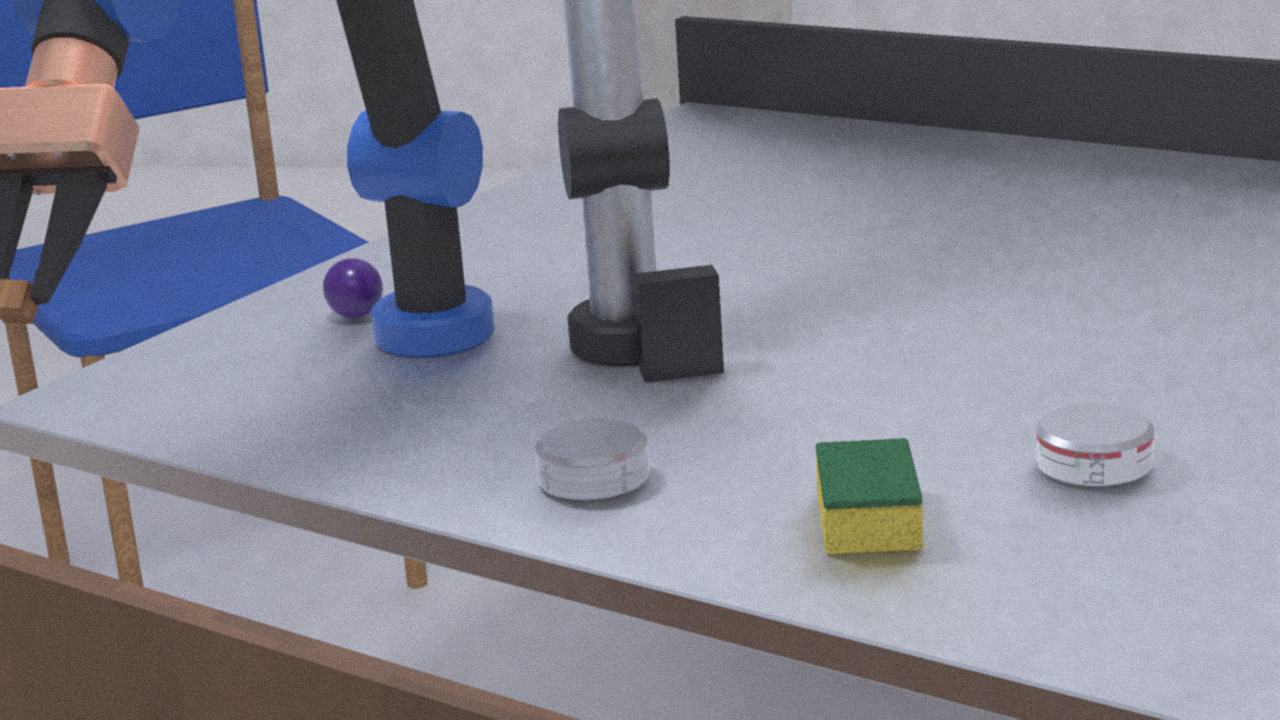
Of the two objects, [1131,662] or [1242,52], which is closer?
[1131,662]

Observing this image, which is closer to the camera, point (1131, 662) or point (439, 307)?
point (1131, 662)

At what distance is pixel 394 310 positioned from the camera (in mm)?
1852

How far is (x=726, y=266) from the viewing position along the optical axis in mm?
2015

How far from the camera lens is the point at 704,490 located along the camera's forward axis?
153.5cm

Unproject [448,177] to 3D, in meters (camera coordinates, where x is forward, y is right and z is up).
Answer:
(1.784, -0.166, 0.158)

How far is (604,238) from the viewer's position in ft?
5.78

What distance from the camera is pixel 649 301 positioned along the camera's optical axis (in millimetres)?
1718

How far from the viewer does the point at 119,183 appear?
4.660ft

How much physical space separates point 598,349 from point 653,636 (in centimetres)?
90.9

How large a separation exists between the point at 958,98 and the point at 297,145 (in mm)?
2674

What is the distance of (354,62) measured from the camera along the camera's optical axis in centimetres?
174.9

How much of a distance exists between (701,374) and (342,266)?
0.38 m

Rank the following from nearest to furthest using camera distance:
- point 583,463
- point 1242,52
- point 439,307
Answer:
point 583,463
point 439,307
point 1242,52

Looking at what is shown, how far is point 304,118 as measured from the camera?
478.1 cm

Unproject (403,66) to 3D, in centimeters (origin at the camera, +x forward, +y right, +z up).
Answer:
(173.9, -19.9, 24.7)

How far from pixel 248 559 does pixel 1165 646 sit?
1843 mm
